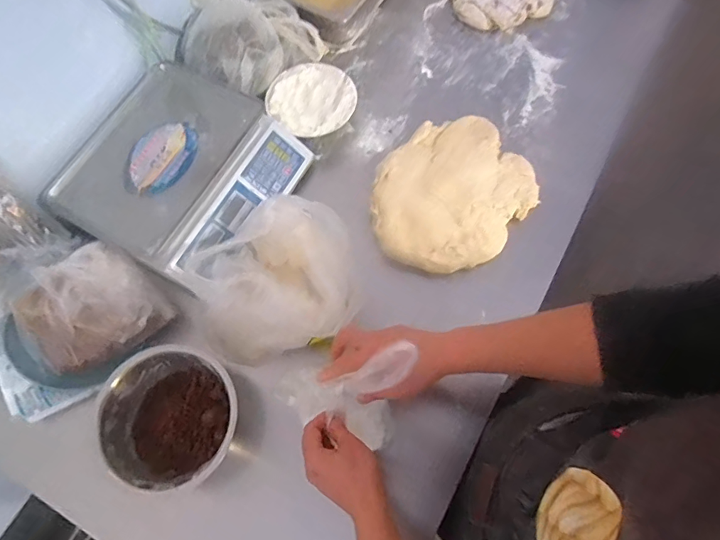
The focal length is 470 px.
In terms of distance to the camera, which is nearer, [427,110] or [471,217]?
[471,217]

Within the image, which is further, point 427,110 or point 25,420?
point 427,110

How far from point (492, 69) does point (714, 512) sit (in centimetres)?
91.8

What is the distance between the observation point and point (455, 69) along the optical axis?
975 millimetres

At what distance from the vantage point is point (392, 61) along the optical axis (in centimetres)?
100.1

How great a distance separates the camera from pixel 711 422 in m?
0.274

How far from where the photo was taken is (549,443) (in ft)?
1.610

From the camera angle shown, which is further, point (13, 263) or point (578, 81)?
point (578, 81)

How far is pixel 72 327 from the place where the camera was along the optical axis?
0.674 meters

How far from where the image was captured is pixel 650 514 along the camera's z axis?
0.837 ft

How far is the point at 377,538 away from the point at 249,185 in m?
0.579

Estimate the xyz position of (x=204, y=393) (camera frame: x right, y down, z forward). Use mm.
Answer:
(-239, 190, 728)

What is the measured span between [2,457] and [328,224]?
62.8 centimetres

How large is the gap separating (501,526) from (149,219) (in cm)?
65.8

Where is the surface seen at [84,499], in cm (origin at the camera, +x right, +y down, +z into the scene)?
(-42.1, 35.2, 72.7)

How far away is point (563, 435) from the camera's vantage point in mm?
486

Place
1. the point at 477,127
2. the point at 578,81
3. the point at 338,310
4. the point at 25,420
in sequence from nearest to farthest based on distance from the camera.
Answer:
1. the point at 338,310
2. the point at 25,420
3. the point at 477,127
4. the point at 578,81

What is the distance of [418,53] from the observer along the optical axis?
99.7cm

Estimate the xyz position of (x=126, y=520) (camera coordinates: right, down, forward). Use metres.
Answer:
(-0.354, 0.381, 0.722)

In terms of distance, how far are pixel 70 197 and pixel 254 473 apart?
57.0 cm

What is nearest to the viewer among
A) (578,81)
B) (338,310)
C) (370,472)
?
(370,472)

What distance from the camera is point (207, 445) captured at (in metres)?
0.714

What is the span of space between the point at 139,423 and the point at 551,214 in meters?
0.823
